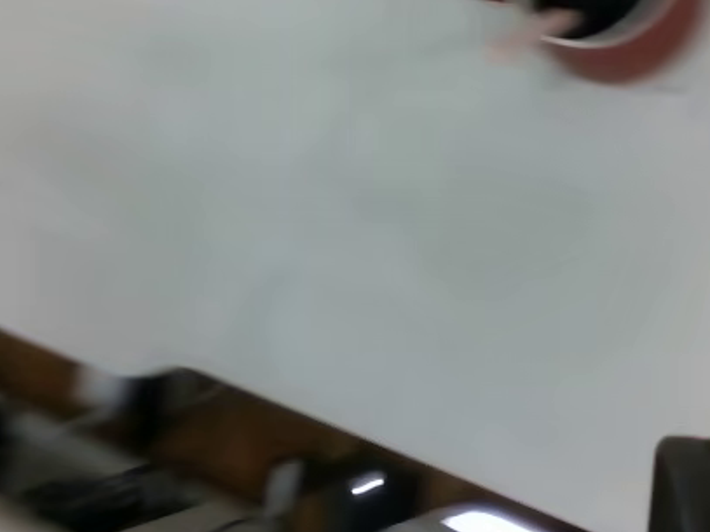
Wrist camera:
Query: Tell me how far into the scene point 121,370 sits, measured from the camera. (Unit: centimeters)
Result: ~72.3 cm
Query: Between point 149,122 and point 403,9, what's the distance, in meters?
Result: ~0.197 m
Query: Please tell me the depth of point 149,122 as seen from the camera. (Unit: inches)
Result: ~28.5 in
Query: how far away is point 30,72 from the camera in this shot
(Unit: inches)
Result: ~30.3 in
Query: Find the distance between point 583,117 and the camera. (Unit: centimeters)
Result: ~59.2 cm
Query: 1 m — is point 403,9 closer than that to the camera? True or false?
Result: True
